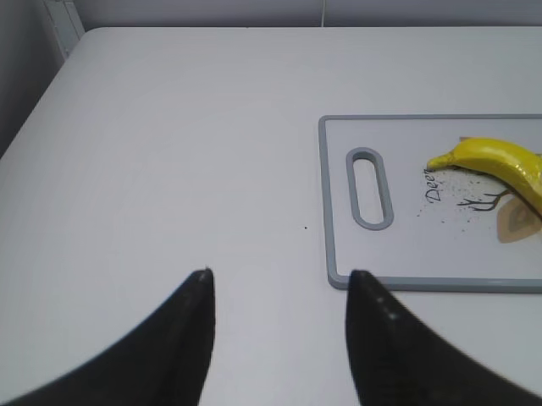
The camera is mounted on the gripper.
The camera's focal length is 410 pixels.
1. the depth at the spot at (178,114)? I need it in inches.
~21.2in
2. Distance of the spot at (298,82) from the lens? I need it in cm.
~57.0cm
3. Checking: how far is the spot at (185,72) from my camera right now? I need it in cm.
~59.9cm
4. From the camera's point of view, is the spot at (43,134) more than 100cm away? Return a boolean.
False
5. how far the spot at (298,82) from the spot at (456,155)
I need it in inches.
~9.2in
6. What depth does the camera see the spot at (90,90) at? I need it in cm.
~58.3cm
